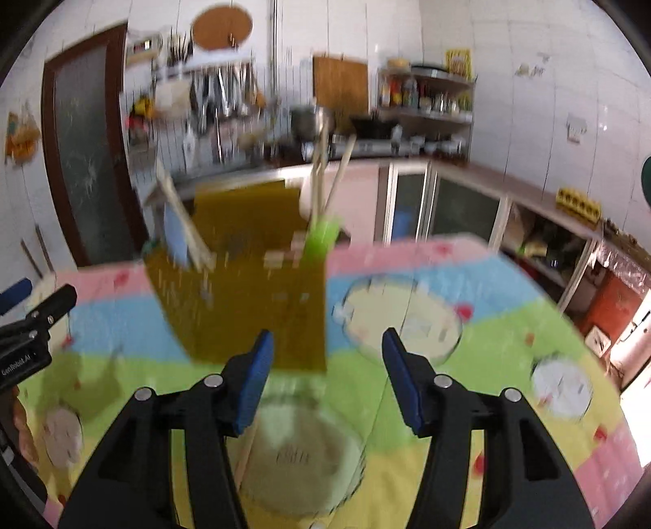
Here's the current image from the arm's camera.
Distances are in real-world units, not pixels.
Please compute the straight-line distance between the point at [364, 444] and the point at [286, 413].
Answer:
Around 7.4 cm, point to point.
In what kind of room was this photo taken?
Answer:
A kitchen
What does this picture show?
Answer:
A robot's or hand-held device's black and blue gripper fingers reach over a colourful table holding a yellow holder with utensils, in a white-tiled kitchen.
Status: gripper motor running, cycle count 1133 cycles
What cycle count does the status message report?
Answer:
1133 cycles
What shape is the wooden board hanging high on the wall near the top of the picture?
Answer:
The hanging wooden board is round.
